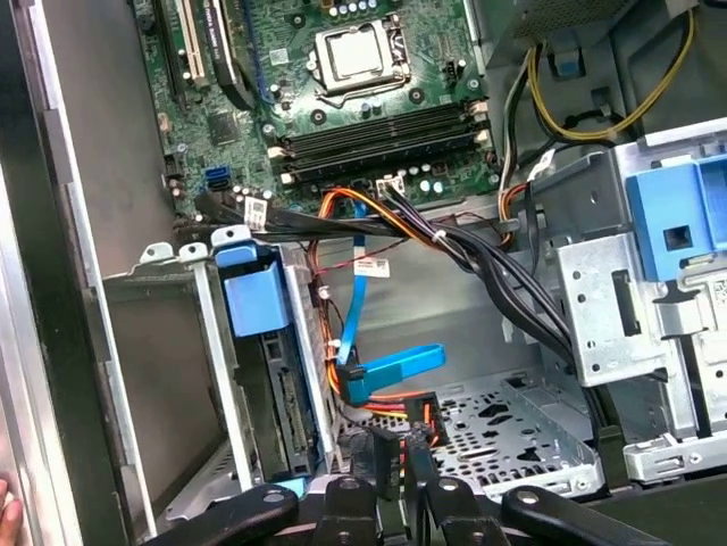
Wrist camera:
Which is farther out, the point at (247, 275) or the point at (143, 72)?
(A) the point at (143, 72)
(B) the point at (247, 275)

(A) the point at (143, 72)

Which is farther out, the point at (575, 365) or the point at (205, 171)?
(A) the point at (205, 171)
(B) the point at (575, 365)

(A) the point at (205, 171)

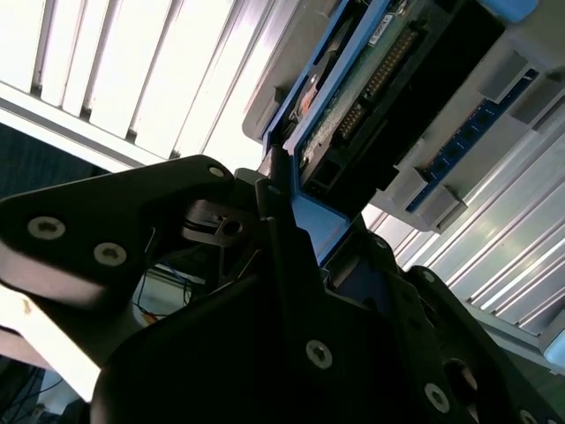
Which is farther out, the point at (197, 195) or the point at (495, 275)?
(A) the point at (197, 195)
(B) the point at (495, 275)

(B) the point at (495, 275)

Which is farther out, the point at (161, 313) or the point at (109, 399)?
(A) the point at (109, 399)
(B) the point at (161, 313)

(B) the point at (161, 313)

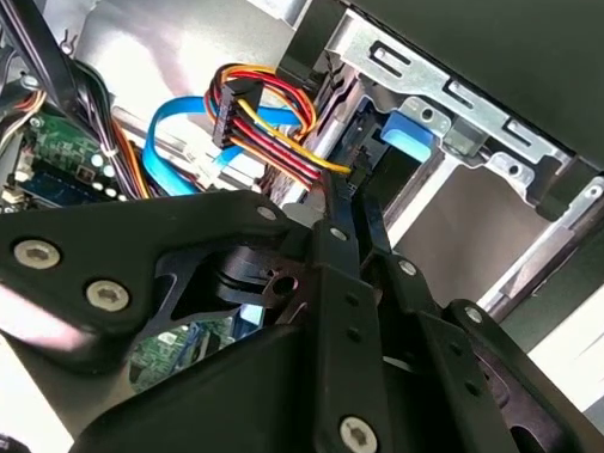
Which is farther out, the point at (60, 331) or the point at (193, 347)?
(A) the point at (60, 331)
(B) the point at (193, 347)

(B) the point at (193, 347)

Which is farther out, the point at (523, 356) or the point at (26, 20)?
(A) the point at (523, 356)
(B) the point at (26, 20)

(B) the point at (26, 20)

